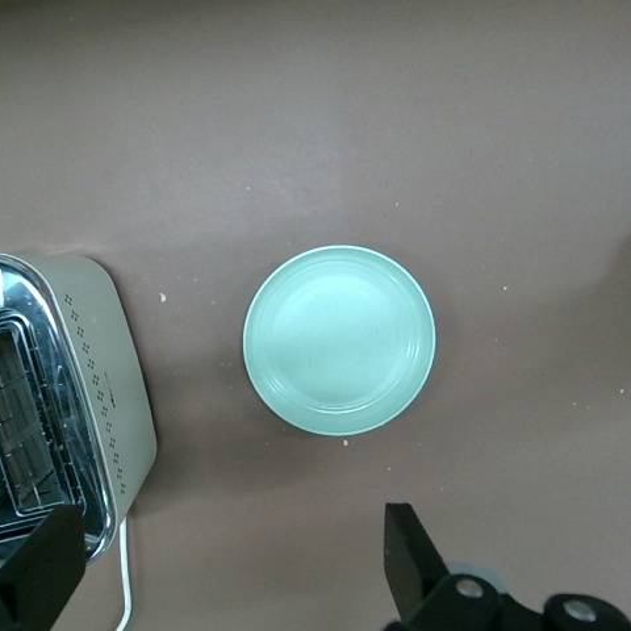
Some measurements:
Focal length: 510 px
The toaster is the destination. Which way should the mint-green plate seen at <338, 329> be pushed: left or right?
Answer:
Left
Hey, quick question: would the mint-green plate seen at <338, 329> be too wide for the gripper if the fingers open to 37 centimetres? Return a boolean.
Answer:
False
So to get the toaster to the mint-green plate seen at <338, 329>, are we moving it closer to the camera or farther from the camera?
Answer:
Farther
